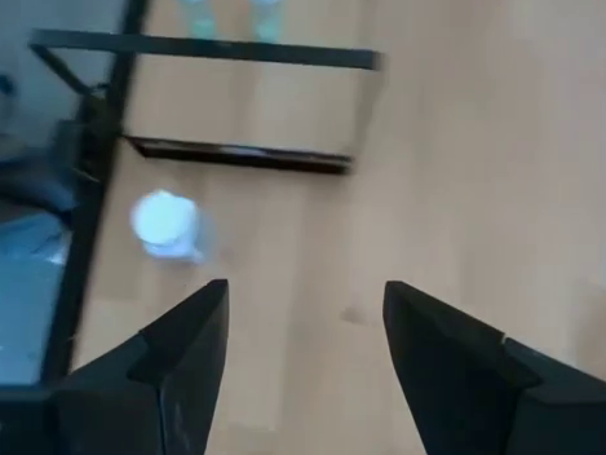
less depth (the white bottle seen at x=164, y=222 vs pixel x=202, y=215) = white bottle seen at x=164, y=222
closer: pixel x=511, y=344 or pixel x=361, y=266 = pixel x=511, y=344
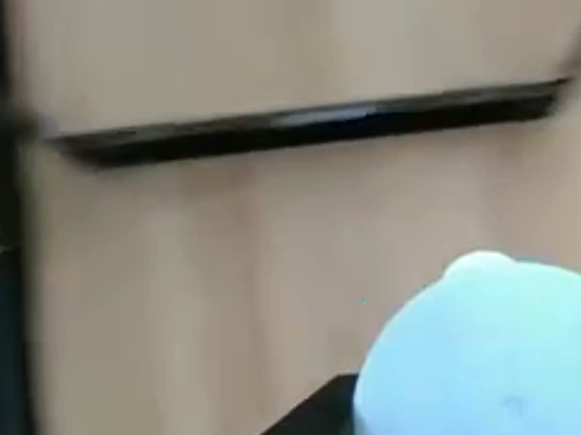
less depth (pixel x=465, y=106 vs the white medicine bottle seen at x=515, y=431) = white medicine bottle seen at x=515, y=431
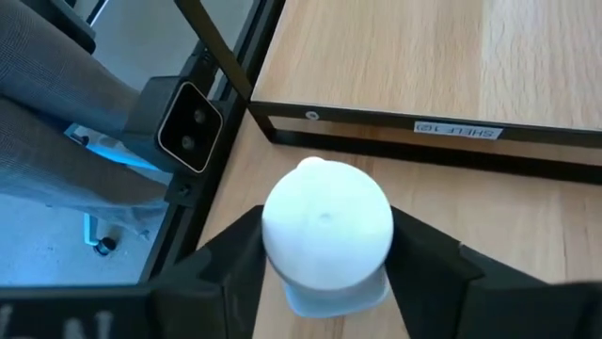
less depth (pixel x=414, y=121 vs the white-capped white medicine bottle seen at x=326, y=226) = white-capped white medicine bottle seen at x=326, y=226
